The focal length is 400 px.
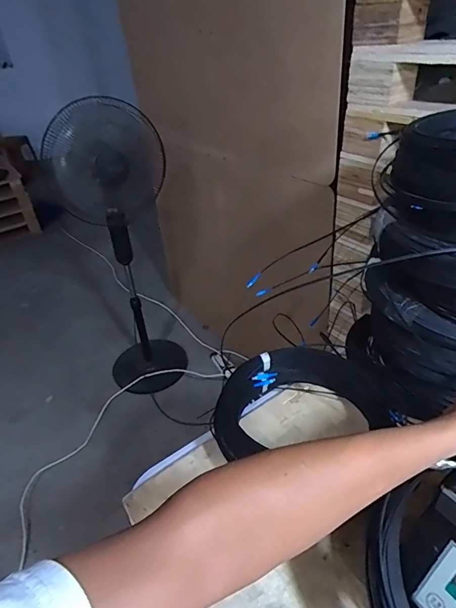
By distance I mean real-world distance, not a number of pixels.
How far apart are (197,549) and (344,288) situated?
1.099 meters

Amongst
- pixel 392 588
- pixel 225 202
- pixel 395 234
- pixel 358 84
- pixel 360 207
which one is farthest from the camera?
pixel 225 202

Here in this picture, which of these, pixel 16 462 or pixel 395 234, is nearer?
pixel 395 234

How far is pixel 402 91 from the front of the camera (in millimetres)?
962

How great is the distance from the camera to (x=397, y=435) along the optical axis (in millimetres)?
331

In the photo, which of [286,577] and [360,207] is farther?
[360,207]

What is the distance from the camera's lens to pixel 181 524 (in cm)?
25.7

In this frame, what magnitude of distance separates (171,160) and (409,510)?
1701 mm

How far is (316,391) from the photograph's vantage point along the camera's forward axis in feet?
2.702

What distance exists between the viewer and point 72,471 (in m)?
1.705

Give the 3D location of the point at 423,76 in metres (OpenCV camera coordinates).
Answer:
(0.500, -0.582, 1.032)

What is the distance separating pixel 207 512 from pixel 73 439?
6.226 ft

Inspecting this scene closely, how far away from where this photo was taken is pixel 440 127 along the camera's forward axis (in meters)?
0.725

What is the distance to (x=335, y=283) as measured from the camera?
1.294 metres

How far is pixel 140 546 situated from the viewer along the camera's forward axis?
0.246 metres

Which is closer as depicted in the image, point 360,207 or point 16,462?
point 360,207

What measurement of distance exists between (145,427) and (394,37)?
1673 millimetres

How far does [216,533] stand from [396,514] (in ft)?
0.879

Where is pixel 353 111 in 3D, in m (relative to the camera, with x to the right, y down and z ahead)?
(0.323, -0.497, 1.041)

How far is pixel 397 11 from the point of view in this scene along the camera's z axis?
87.2 cm

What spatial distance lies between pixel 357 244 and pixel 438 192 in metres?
0.514

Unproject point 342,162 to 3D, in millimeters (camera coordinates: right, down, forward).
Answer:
(316, -391, 1112)

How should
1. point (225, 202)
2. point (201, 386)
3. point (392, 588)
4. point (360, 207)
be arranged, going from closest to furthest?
point (392, 588)
point (360, 207)
point (225, 202)
point (201, 386)
